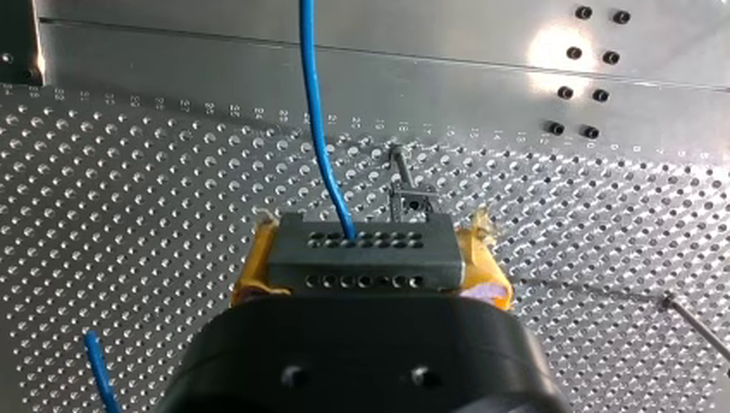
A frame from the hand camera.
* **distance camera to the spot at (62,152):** 0.435 metres
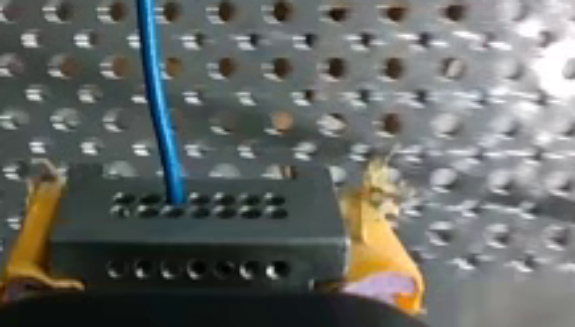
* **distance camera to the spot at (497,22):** 0.284 metres
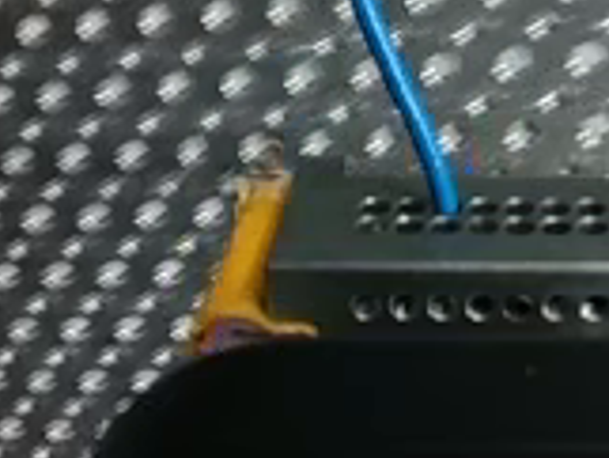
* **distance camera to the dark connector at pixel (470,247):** 0.115 metres
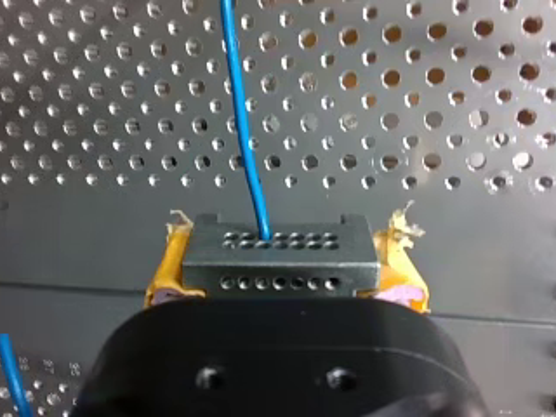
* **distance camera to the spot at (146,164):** 0.293 metres
